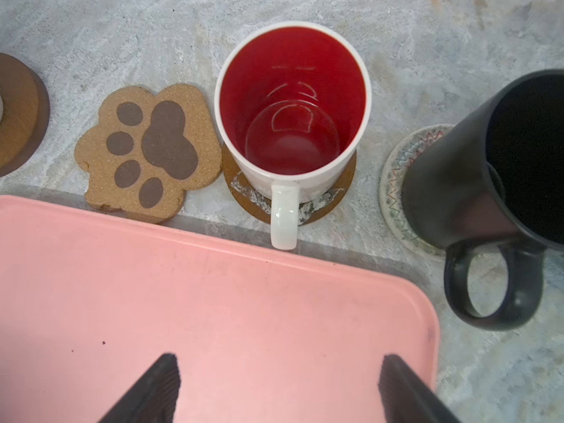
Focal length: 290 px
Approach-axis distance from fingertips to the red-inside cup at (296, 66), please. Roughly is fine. 15 centimetres
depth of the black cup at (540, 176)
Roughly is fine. 19 centimetres
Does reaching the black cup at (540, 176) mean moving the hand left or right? right
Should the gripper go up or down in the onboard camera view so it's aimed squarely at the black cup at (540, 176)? up
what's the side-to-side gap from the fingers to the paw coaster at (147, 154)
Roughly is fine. left 12 centimetres
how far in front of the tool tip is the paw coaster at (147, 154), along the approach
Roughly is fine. 18 centimetres
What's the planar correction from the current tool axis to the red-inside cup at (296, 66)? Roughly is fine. right 1 centimetre, up 8 centimetres
